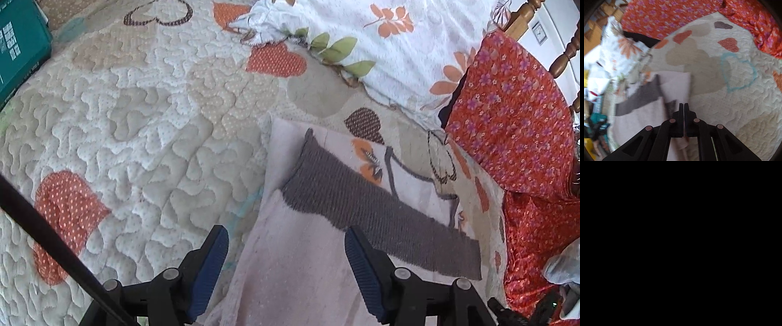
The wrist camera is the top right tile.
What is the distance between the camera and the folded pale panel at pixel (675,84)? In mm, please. 161 millimeters.
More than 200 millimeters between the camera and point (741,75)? No.
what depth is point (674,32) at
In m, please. 0.317 meters.
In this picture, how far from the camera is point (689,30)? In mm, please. 250 millimeters.
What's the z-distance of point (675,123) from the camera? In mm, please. 74 millimeters.
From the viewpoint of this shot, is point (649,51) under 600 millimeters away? Yes.
